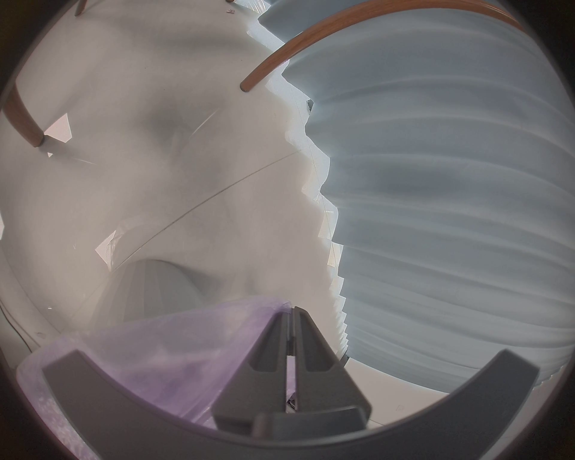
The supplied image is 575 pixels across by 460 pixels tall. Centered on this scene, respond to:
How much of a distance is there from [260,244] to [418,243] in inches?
19.08

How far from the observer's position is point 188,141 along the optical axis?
22.9 centimetres

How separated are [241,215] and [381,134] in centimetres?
39.2

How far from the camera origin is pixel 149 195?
0.202 metres

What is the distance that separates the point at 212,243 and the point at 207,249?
0.053ft

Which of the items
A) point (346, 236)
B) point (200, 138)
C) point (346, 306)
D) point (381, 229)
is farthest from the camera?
point (346, 306)

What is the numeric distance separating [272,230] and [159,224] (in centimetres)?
27.3

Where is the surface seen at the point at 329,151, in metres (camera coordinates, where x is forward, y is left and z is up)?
(0.457, -0.136, 0.254)

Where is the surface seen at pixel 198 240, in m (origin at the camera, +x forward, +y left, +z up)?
(0.283, 0.179, -0.020)

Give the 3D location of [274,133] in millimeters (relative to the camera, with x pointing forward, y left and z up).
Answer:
(366, 35, 256)

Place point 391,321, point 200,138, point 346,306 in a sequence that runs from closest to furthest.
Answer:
1. point 200,138
2. point 391,321
3. point 346,306

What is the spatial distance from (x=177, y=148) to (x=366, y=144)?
441 mm

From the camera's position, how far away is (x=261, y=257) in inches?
16.31

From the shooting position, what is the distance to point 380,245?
1.569 feet

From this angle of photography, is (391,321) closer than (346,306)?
Yes

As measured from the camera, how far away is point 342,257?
70.7 cm

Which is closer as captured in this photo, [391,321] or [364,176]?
[364,176]

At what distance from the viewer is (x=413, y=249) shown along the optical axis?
16.00 inches

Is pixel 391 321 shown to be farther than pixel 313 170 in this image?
Yes

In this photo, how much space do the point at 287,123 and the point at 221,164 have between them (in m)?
0.237

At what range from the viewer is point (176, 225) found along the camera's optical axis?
0.247 m

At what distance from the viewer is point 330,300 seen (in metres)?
0.827

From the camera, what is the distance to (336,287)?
839mm
